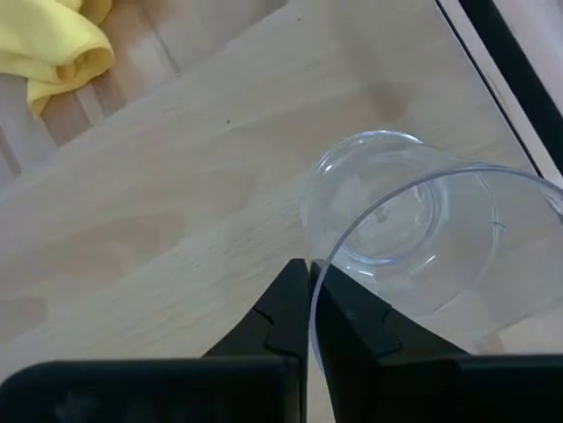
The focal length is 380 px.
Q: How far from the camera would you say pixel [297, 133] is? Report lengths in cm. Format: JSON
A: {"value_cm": 19.9}
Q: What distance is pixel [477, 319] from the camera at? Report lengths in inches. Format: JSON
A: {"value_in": 7.5}
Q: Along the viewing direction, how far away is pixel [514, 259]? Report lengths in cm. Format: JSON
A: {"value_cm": 18.7}
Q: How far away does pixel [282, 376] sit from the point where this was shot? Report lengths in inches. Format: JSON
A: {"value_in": 1.4}
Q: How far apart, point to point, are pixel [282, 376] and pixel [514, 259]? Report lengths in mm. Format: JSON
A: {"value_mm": 191}
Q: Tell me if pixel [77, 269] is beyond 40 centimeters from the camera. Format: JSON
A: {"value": false}
